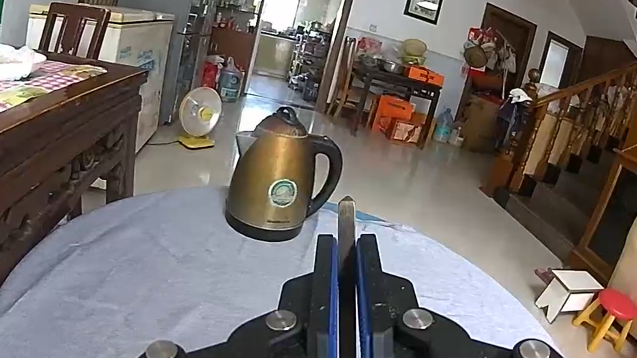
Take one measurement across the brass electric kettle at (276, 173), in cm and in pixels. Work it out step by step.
True size: about 22.3 cm
Edge pixels: (233, 227), (309, 134)
Size in pixels = sqrt((309 - 233)^2 + (227 - 134)^2) = 120 px
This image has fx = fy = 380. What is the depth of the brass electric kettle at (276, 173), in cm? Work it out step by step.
Depth = focal length * true size / size in pixels = 380 * 22.3 / 120 = 70.6 cm
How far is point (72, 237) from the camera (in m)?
0.491
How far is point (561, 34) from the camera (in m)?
5.088
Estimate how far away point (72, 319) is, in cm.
35.0
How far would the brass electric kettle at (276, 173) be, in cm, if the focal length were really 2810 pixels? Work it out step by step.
Depth = focal length * true size / size in pixels = 2810 * 22.3 / 120 = 522.2 cm
